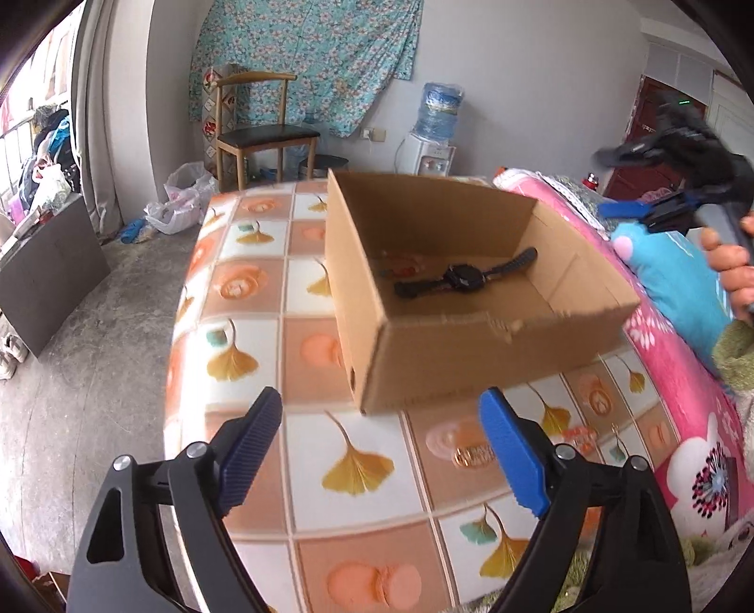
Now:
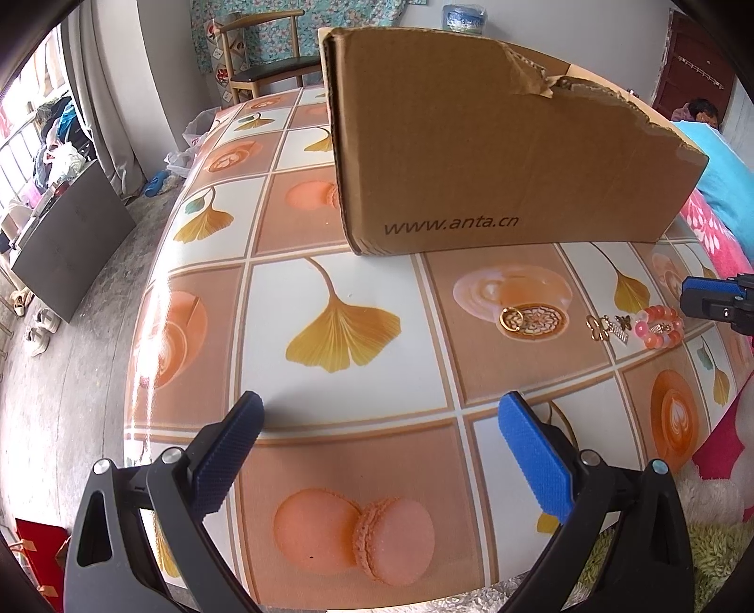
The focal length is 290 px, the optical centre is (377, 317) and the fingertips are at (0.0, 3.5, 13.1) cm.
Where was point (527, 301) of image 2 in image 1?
[474, 442]
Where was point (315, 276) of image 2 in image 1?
[335, 429]
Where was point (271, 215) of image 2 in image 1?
[291, 368]
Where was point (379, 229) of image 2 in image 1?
[381, 405]
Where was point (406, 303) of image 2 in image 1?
[396, 449]
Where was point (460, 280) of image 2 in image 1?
[430, 432]
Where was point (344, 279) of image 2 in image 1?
[355, 432]
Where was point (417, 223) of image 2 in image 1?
[406, 399]
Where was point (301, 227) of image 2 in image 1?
[318, 383]
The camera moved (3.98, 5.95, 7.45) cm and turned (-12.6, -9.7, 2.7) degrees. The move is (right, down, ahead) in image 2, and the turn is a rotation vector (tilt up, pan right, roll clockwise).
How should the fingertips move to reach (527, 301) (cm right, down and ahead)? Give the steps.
In image 1: (474, 442)
Lens distortion: too large to triangulate
Depth ≈ 14.1 cm
Right of the camera ≈ 8.1 cm
Down from the camera ≈ -0.8 cm
Offset = (right, down, depth) - fingertips = (8.1, -0.8, 14.1) - (0.0, 3.5, 13.1) = (8.1, -4.3, 1.0) cm
Would closing now pinch that exact spot? no
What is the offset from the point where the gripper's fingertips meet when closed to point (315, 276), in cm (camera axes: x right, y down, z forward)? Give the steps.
In image 1: (335, 429)
Lens distortion: too large to triangulate
Depth ≈ 14.9 cm
Right of the camera = (x - centre x) × depth / focal length = (315 - 377) × 14.9 / 290 = -3.2 cm
Down from the camera = (y - centre y) × depth / focal length = (276 - 317) × 14.9 / 290 = -2.1 cm
Offset = (right, down, depth) - fingertips = (-3.2, -2.1, 14.9) - (0.0, 3.5, 13.1) = (-3.2, -5.6, 1.8) cm
Would closing now pinch that exact spot? no
